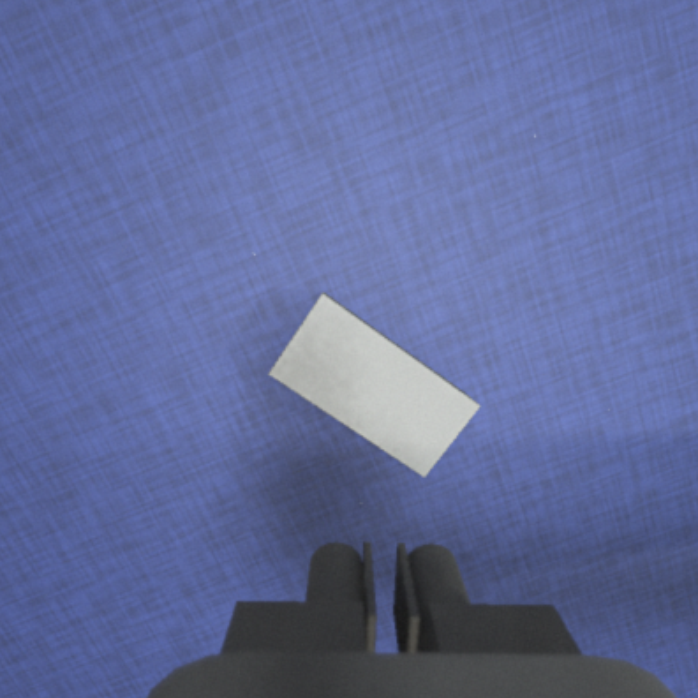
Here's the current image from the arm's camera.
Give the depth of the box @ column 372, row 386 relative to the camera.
311 mm
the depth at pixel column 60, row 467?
351 mm
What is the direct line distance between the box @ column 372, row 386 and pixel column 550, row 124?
205 mm
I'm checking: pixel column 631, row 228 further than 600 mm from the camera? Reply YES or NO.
NO
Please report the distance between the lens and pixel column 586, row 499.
366 mm
